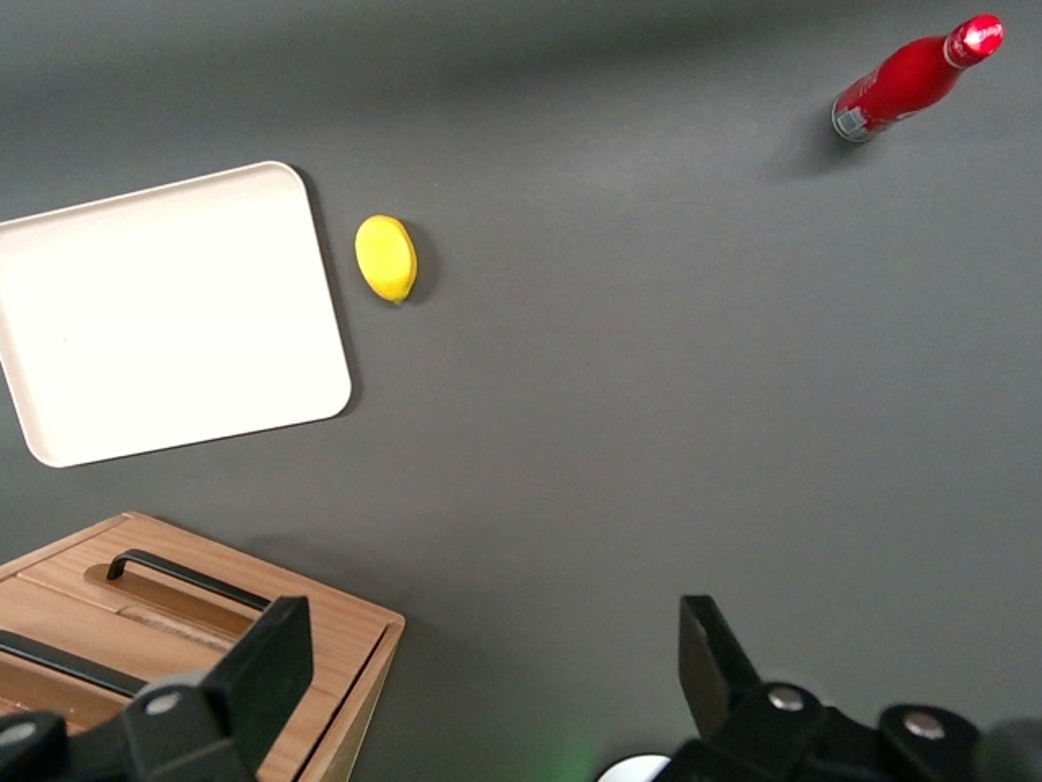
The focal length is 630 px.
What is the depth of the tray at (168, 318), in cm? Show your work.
True size ≈ 27.3 cm
Edge pixels: (134, 192), (192, 443)
Size in pixels = sqrt((192 - 134)^2 + (443 - 192)^2) = 258 px
Depth = focal length * true size / size in pixels = 630 * 27.3 / 258 = 66.7 cm
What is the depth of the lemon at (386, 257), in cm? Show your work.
True size ≈ 8.7 cm
Edge pixels: (376, 215), (397, 302)
Size in pixels = sqrt((397 - 376)^2 + (302 - 215)^2) = 89 px
Depth = focal length * true size / size in pixels = 630 * 8.7 / 89 = 61.6 cm
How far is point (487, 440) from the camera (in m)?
0.68
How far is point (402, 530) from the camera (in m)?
0.70
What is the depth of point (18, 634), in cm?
48.7
